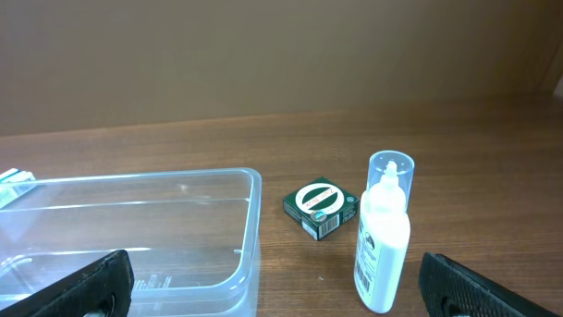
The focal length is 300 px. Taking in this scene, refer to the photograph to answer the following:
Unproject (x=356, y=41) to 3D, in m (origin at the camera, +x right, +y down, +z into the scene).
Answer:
(0.136, -0.213, 0.539)

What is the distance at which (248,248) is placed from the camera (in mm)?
207

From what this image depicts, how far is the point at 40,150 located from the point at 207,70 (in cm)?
35.7

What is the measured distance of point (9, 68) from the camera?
563 millimetres

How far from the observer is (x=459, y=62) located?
22.16 inches

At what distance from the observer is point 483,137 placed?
0.483 meters

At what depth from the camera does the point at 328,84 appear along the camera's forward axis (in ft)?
1.917

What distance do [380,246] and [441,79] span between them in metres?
0.493

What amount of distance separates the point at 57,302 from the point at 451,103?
2.223 ft

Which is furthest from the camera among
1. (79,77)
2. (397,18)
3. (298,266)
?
(79,77)

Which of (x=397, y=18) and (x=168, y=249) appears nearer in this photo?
(x=168, y=249)

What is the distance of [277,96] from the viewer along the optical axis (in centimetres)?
59.7

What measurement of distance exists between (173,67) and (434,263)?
57.3 cm

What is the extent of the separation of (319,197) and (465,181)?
204 millimetres

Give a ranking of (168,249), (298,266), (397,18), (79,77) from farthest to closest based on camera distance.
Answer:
1. (79,77)
2. (397,18)
3. (168,249)
4. (298,266)

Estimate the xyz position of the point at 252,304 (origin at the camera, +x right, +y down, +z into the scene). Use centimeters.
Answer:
(-2.6, 13.2, 27.1)

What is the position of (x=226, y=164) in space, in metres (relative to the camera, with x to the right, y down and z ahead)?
(-0.086, 0.009, 0.476)

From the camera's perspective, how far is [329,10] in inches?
20.09

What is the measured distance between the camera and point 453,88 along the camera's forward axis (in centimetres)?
59.2

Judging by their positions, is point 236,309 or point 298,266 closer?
point 236,309

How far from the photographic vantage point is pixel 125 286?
9.1cm

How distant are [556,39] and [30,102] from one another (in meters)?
1.017

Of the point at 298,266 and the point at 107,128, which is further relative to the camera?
the point at 107,128
